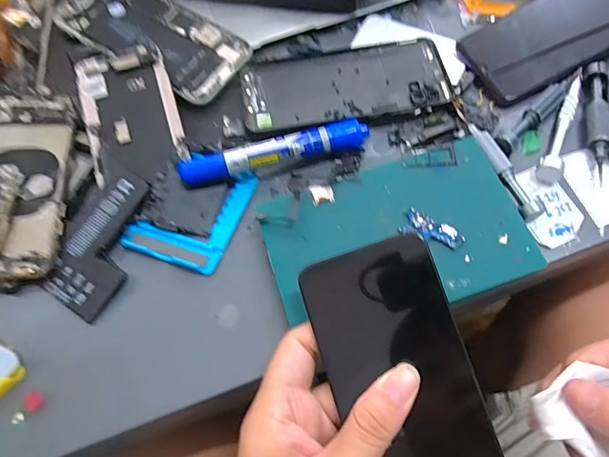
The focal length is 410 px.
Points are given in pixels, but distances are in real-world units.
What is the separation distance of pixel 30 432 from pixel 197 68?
0.901 feet

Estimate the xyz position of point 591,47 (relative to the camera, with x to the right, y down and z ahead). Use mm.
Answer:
(232, -146, 313)

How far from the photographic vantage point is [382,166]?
0.949 feet

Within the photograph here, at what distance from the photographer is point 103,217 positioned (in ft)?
0.98

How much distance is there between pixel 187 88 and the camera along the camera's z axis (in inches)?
13.33

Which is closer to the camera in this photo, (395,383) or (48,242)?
(395,383)

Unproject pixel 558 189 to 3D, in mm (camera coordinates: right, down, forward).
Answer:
(185, -28, 280)

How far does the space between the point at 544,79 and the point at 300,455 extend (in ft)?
1.06

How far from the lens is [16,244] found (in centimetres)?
29.8

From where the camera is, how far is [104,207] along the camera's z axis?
30.2 centimetres

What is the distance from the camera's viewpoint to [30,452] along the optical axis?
25.2 cm

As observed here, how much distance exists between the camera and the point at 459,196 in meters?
0.27

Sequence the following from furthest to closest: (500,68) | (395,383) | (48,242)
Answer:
(500,68) → (48,242) → (395,383)

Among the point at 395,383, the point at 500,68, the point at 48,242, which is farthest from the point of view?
the point at 500,68

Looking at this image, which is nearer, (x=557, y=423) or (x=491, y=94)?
(x=557, y=423)

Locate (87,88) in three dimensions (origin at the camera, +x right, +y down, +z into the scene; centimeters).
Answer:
(-16.2, -10.6, 33.7)

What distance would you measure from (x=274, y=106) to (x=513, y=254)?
208 mm

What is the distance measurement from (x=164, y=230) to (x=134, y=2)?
0.21 meters

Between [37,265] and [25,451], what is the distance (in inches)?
4.47

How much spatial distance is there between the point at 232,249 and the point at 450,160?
0.17 meters

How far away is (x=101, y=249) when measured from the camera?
0.29 metres

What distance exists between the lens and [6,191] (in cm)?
30.8
